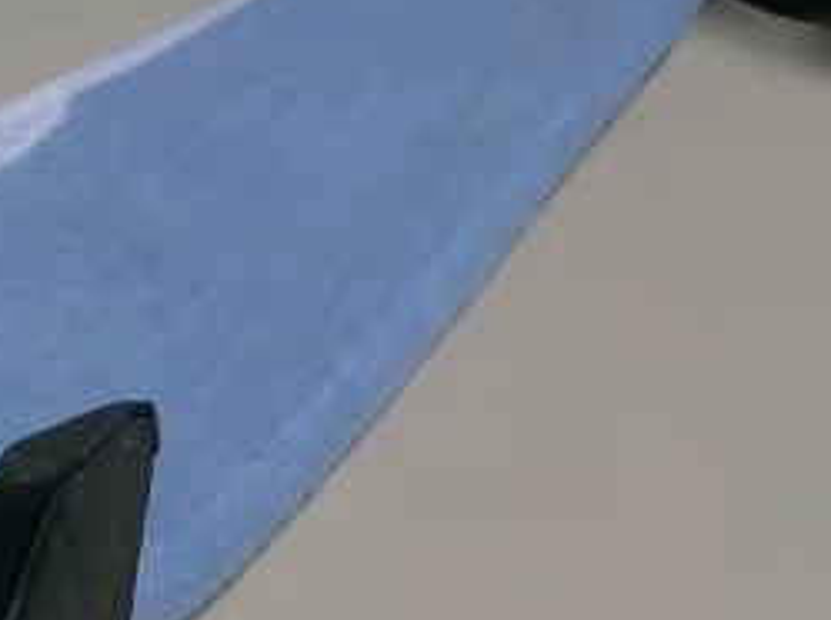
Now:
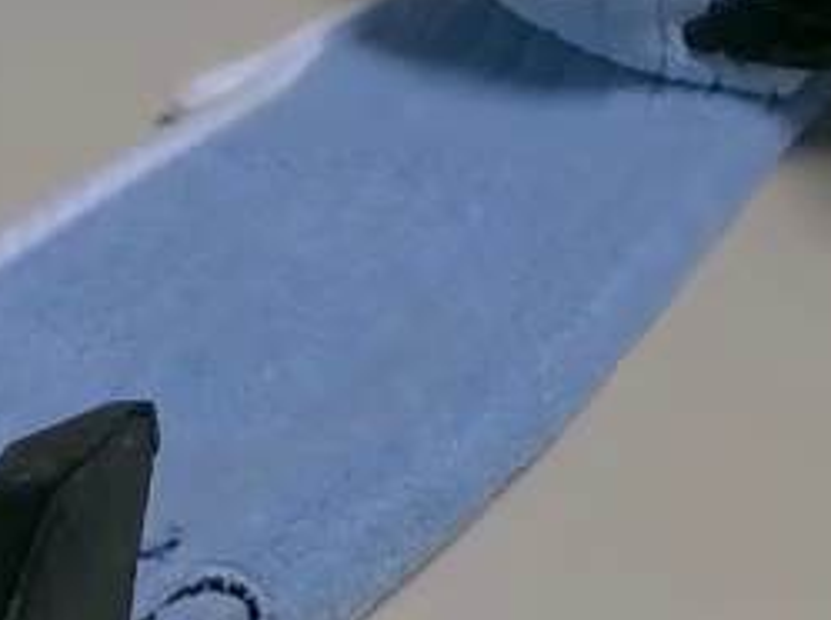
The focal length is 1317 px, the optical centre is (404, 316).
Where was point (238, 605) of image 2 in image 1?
out of view
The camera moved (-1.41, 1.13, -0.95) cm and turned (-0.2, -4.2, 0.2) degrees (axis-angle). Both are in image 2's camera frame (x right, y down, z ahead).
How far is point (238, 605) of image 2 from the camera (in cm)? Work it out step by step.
In image 1: out of view, so can't triangulate
Estimated depth ≈ 20.8 cm
